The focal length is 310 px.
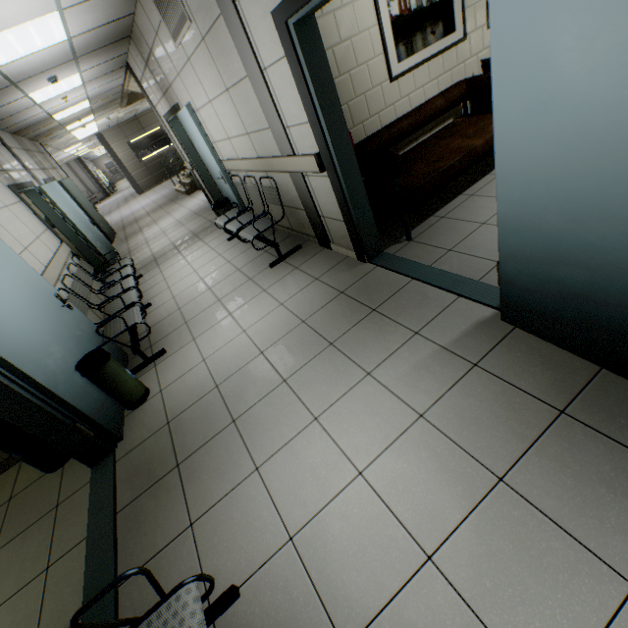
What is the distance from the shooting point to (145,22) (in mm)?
4473

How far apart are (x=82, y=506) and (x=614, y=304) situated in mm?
3632

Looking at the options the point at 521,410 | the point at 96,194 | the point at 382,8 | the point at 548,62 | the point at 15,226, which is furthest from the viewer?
the point at 96,194

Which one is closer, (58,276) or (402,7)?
(402,7)

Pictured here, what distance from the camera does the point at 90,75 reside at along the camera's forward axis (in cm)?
629

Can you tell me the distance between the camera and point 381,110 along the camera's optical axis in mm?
3674

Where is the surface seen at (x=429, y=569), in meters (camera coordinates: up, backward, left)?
(-1.13, -1.38, -0.51)

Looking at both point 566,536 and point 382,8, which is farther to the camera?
point 382,8

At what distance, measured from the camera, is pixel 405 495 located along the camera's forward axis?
163 cm

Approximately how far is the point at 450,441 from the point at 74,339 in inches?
132

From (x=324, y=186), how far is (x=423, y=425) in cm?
246

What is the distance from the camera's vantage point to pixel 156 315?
4555 millimetres

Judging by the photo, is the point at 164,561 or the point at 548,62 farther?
the point at 164,561

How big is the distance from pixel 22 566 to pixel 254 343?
2275 mm

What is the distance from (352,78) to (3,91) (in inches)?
220

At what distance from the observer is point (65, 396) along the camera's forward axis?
242cm

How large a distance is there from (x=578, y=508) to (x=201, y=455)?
7.27 ft

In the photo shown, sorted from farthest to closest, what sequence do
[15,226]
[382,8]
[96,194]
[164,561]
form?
[96,194] > [15,226] > [382,8] > [164,561]

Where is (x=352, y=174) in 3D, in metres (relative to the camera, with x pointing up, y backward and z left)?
(1.29, -2.89, -0.36)

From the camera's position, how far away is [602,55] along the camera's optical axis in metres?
1.02

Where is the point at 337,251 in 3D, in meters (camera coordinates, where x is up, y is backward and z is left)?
(0.77, -3.90, -0.29)

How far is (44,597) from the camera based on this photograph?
6.49ft

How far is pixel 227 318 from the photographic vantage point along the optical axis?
371cm
